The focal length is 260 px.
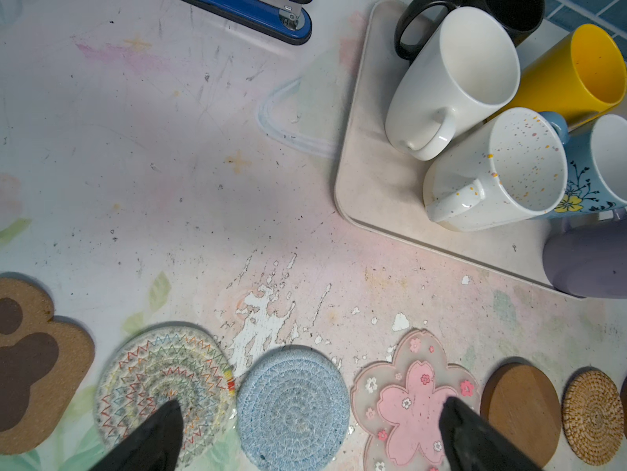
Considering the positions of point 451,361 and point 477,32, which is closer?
point 477,32

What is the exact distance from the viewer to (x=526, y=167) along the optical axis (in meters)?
0.28

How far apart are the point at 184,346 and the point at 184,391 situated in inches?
1.37

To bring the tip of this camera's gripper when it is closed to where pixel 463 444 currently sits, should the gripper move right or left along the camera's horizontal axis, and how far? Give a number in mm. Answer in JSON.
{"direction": "right", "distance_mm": 46}

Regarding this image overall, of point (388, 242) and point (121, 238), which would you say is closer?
point (121, 238)

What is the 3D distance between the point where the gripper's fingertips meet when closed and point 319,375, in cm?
17.2

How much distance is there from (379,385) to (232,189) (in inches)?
9.36

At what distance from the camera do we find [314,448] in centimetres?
23.5

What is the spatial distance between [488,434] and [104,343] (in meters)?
0.26

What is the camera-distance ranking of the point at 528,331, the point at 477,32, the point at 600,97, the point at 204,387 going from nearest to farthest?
1. the point at 204,387
2. the point at 477,32
3. the point at 600,97
4. the point at 528,331

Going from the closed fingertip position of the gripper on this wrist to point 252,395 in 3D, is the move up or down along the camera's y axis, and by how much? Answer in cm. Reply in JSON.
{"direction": "down", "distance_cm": 7.7}

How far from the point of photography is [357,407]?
0.26 meters

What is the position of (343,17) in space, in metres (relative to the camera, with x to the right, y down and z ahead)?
(0.035, -0.239, 0.331)

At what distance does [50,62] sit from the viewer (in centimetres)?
23.6

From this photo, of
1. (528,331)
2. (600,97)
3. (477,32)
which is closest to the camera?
(477,32)

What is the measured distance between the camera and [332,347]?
0.26 m

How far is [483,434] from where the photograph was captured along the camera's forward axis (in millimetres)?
69

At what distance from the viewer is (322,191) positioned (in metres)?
0.29

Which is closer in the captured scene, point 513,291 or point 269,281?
point 269,281

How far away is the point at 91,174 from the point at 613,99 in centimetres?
49.4

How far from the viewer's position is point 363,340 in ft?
0.89

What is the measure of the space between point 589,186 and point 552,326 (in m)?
0.20

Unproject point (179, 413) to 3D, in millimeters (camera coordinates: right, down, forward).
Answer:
(-46, 57, 87)

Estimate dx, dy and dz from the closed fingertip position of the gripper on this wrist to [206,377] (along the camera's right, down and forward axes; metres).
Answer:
(-0.091, 0.058, 0.131)

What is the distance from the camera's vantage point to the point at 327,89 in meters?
0.31

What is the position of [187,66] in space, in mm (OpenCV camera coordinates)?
(-124, -153, 269)

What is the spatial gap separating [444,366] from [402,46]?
349 millimetres
